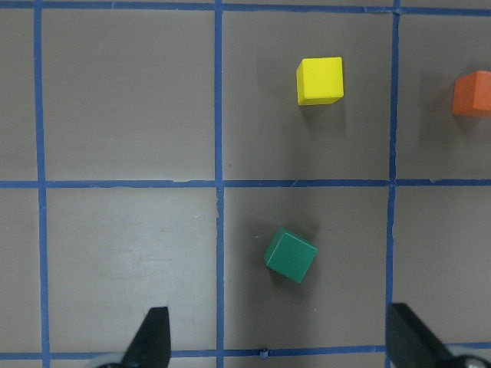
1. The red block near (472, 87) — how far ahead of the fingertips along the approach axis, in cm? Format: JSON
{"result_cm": 31.5}
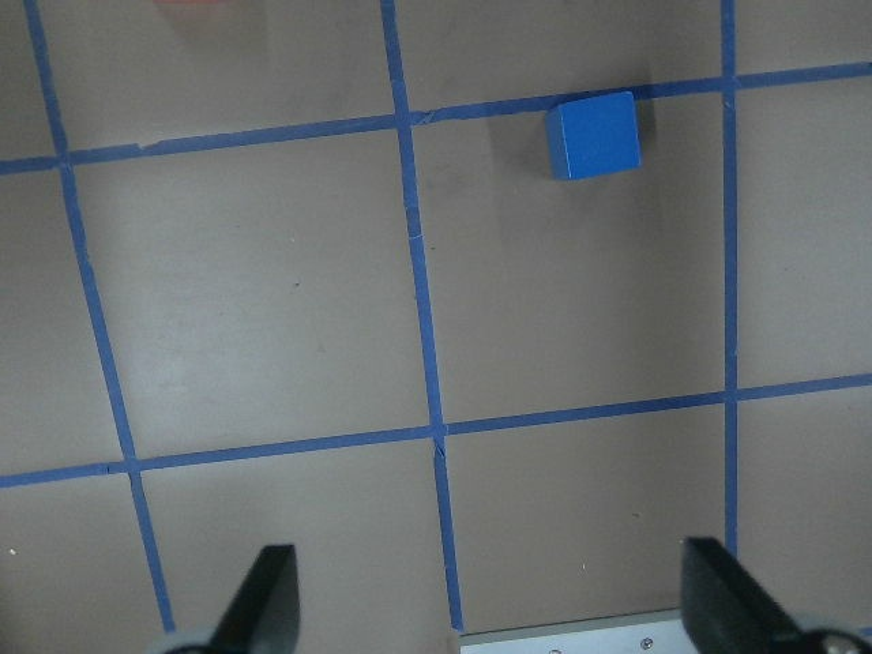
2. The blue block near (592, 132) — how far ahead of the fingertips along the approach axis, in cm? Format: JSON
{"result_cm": 27.3}
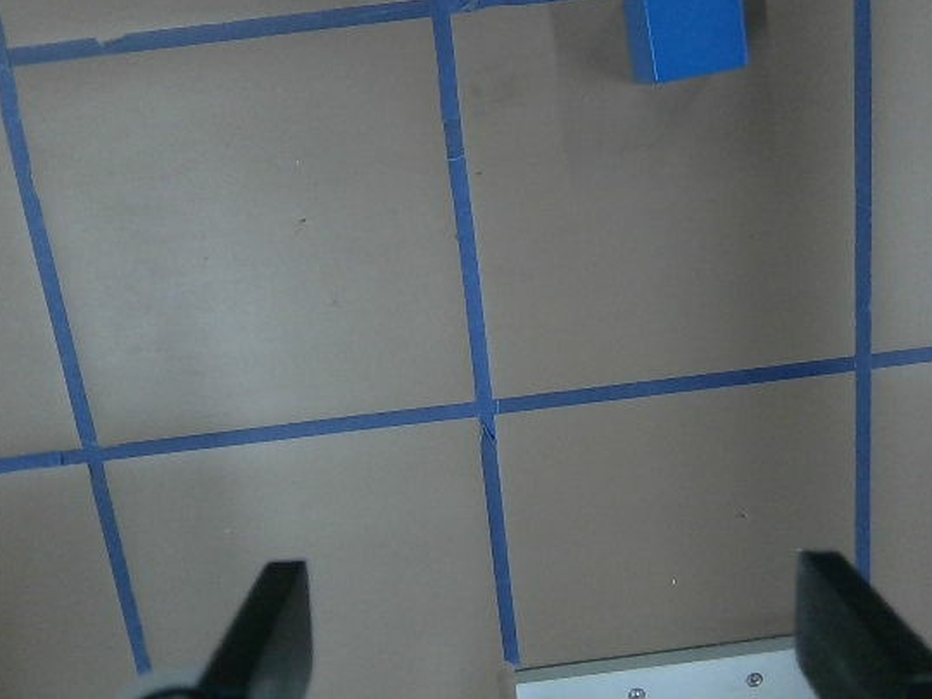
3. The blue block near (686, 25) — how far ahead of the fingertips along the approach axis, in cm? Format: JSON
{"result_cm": 26.4}
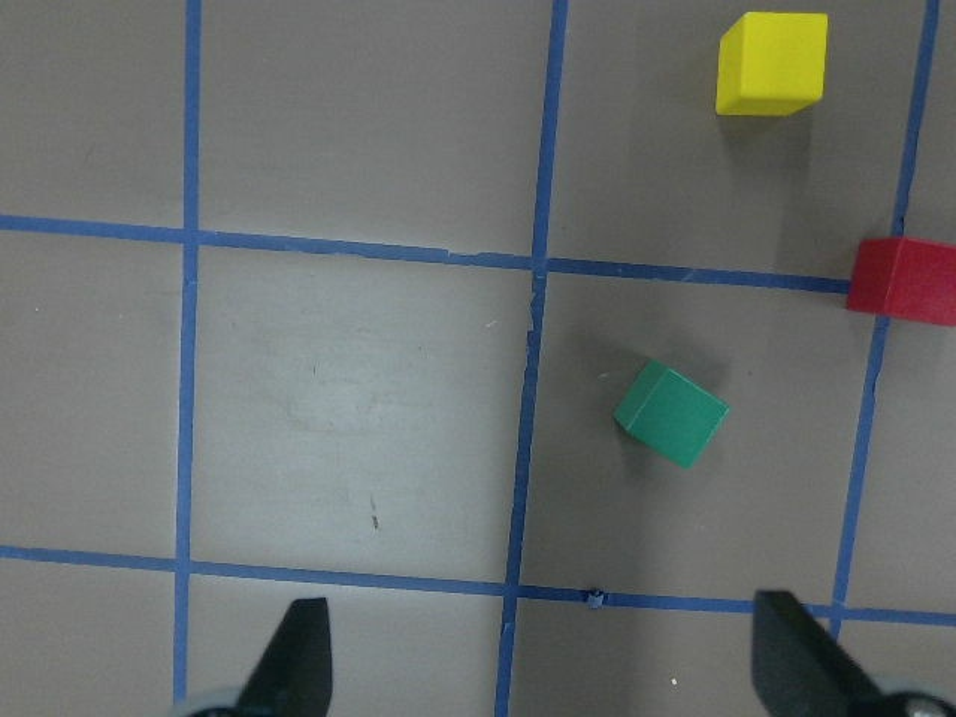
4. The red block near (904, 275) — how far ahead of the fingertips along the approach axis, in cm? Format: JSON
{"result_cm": 28.1}
